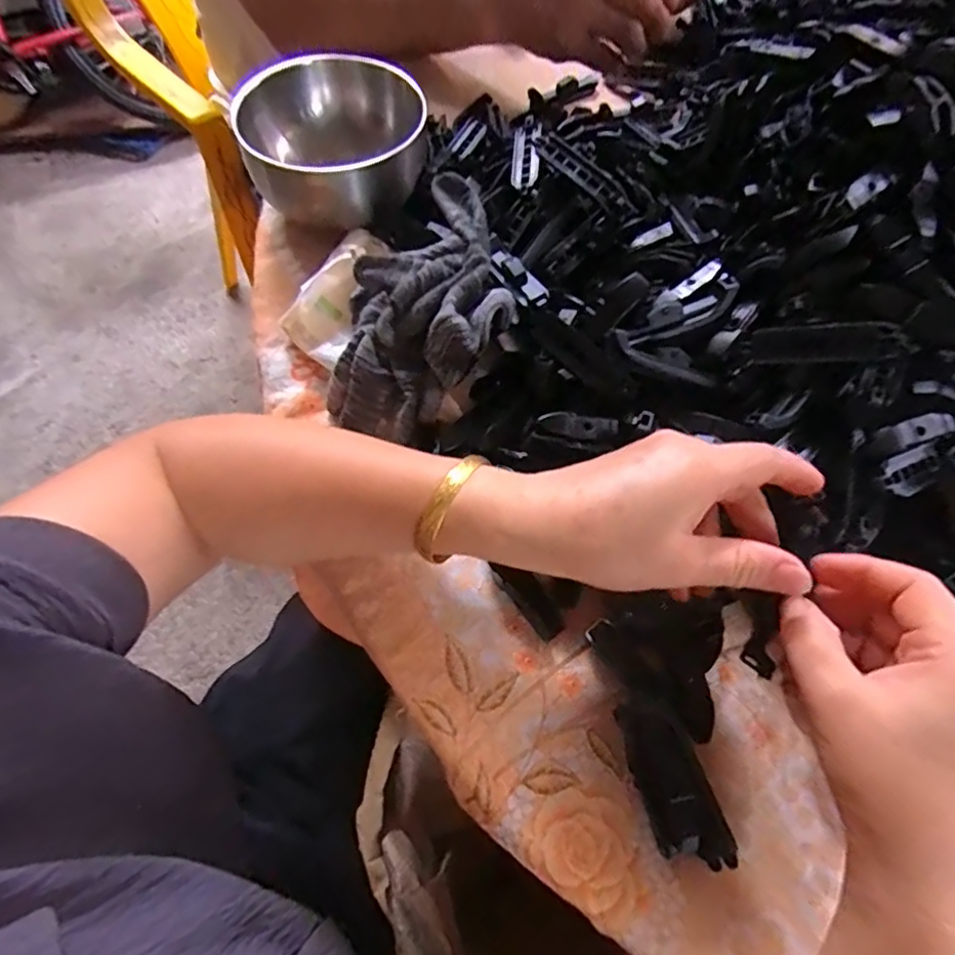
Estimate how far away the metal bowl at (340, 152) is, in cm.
42.9
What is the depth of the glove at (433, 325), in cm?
36.0
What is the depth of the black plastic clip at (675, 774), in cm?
26.6
